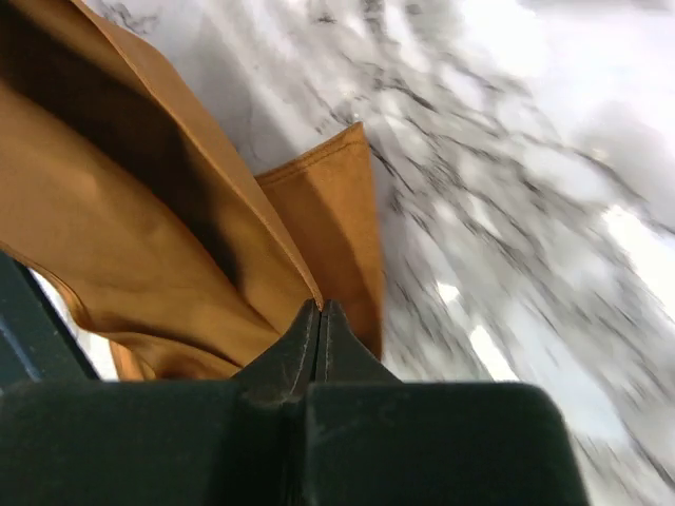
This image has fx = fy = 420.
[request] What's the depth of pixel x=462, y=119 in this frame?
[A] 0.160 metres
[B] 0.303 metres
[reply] [A]
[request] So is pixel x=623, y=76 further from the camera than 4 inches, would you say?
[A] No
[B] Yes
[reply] [B]
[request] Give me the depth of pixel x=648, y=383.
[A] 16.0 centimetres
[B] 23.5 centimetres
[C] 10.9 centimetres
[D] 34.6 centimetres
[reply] [A]
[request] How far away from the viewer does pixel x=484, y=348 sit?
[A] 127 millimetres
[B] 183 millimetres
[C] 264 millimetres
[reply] [B]
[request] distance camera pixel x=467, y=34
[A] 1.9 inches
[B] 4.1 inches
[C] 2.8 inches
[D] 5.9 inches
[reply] [D]
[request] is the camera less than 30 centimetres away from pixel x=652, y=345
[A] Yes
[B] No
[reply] [A]
